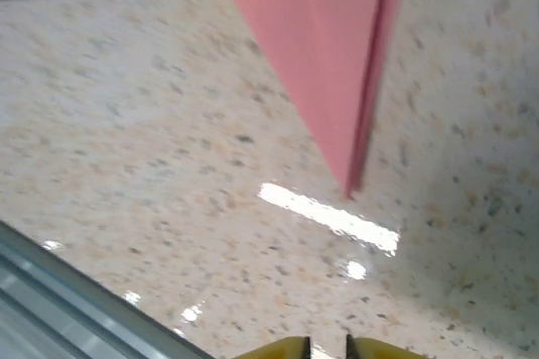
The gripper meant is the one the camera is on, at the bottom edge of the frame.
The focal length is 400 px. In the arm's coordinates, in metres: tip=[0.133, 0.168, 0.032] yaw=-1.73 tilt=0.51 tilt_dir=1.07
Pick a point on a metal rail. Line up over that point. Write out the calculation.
Metal rail: at (60, 296)
Spot straight below the gripper: (379, 293)
Gap right in the picture ≈ -0.191 m
Gap up in the picture ≈ -0.051 m
Picture right, in the arm's axes = (cos(yaw), sin(yaw)) = (cos(-1.73), sin(-1.73)) = (-0.159, -0.987)
Picture up, in the arm's axes = (-sin(yaw), cos(yaw)) = (0.987, -0.159)
Move = gap right * picture right + gap up * picture up = -0.191 * (-0.159, -0.987) + (-0.051) * (0.987, -0.159) = (-0.020, 0.197) m
Goal = tip + move = (0.133, 0.168) + (-0.020, 0.197) = (0.113, 0.365) m
Length of the move = sqrt((-0.020)^2 + 0.197^2) = 0.198 m
Lined up already (within 0.02 m)? 0.198 >= 0.02, so no
